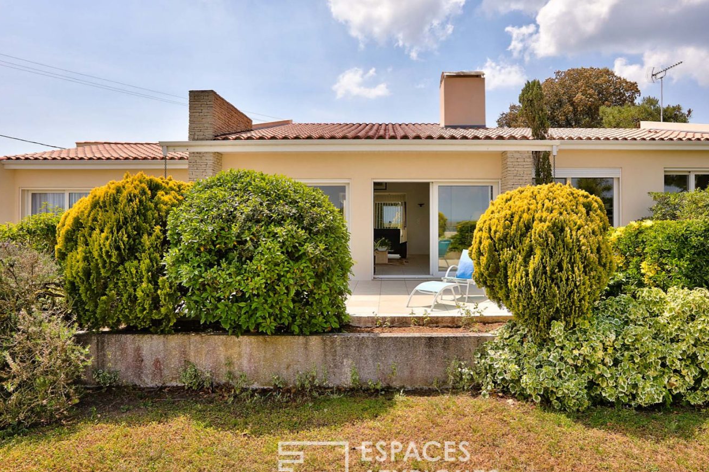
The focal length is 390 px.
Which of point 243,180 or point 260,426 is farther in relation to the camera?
point 243,180

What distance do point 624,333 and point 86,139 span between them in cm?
1915

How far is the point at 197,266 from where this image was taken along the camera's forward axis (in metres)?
4.35

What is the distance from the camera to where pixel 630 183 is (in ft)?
32.9

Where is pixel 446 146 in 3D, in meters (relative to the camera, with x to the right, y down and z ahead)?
(2.24, -2.15, 8.96)

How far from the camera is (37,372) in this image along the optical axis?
3.92 m

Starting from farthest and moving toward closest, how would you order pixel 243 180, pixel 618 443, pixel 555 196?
pixel 243 180, pixel 555 196, pixel 618 443

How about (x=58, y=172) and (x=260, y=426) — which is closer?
(x=260, y=426)

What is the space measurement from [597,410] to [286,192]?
406cm

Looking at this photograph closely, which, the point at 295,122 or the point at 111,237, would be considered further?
the point at 295,122

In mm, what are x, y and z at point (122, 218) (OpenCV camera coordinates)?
(-2614, -215, 4680)

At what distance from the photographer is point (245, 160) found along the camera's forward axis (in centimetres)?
996

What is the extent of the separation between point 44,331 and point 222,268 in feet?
5.59

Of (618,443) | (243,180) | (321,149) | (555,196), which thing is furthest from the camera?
(321,149)

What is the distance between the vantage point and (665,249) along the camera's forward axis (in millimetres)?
4566

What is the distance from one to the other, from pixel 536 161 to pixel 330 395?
830cm

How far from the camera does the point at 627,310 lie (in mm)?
4172

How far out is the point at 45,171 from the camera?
12.6m

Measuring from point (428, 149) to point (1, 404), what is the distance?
7.97m

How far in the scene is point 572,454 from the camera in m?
3.07

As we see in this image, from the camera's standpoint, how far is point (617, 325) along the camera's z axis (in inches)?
157

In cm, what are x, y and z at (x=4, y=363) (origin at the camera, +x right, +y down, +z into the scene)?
(-323, 117, 400)

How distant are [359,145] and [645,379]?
699 centimetres
